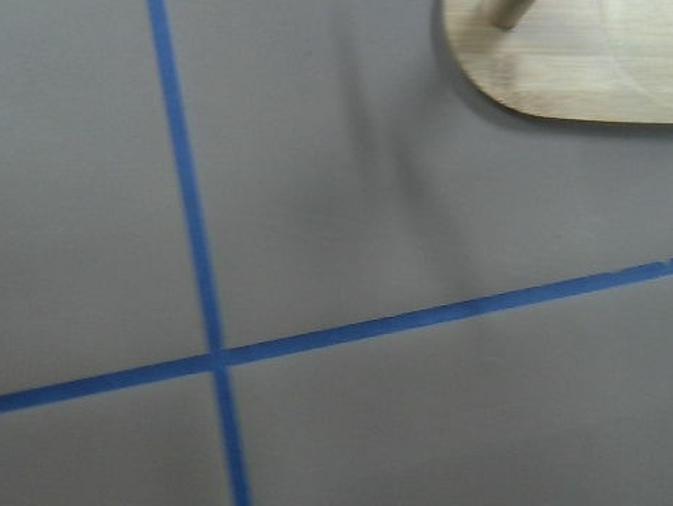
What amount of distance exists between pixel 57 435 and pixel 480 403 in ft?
0.766

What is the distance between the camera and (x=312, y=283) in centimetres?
37.7

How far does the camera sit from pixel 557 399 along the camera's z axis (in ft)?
1.244

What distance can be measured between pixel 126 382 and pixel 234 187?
0.122 m

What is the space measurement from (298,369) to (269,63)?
17.4 centimetres

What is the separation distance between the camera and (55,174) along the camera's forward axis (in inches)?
14.78

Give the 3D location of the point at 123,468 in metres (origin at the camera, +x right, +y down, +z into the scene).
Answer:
(-0.116, 0.117, 0.370)

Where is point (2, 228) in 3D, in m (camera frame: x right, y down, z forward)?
(-0.182, -0.013, 0.373)

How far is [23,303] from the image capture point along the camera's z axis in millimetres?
372

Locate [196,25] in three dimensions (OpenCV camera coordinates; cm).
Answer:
(-7.9, -12.9, 38.1)

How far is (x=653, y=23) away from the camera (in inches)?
15.00

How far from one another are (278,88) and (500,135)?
131 millimetres

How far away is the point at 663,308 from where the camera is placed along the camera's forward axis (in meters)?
0.383

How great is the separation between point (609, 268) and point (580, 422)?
0.297 ft

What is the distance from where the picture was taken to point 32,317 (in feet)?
1.221

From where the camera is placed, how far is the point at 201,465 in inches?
14.63

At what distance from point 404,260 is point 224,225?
104 millimetres

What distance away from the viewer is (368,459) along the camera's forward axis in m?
0.375
